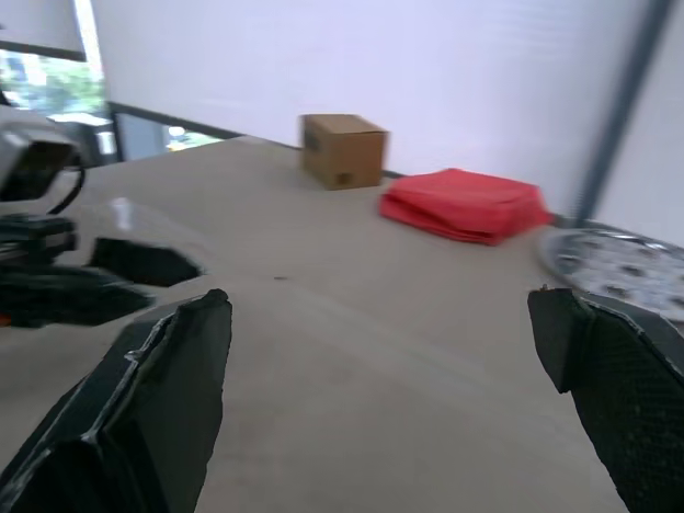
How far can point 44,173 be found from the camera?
0.248 meters

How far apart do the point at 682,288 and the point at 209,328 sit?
1.818 ft

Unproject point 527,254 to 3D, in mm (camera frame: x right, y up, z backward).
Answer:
(232, 2, -529)

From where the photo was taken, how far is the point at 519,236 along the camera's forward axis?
57.8 centimetres

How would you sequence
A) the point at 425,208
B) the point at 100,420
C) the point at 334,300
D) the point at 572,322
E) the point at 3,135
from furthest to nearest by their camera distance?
the point at 425,208
the point at 334,300
the point at 3,135
the point at 572,322
the point at 100,420

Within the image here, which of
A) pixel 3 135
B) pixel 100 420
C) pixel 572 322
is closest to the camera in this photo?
pixel 100 420

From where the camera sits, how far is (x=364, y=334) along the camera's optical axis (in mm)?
371

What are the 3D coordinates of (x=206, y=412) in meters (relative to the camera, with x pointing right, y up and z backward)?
(-0.026, -0.030, -0.082)

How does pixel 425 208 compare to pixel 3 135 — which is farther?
pixel 425 208

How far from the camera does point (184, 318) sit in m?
0.078

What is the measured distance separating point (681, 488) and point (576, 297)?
3.4 centimetres

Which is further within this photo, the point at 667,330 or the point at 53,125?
the point at 53,125

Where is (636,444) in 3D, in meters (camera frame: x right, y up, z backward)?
(0.048, -0.030, -0.068)

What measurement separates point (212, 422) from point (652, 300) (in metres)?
0.502

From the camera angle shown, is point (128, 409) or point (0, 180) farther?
point (0, 180)

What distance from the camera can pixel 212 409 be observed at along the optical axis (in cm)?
8.5

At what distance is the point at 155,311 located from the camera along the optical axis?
79 millimetres

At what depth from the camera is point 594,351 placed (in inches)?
3.08

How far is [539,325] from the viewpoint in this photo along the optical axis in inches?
3.77

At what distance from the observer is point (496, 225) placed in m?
0.564

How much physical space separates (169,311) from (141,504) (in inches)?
1.24

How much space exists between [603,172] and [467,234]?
1.174ft

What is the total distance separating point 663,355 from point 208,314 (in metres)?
0.079
